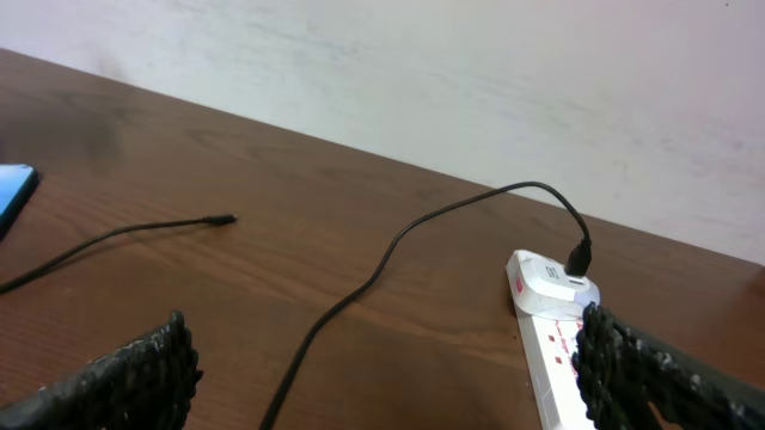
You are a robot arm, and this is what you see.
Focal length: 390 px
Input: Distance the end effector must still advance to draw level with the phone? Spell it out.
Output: Twenty-six centimetres.
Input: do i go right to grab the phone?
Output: Nope.
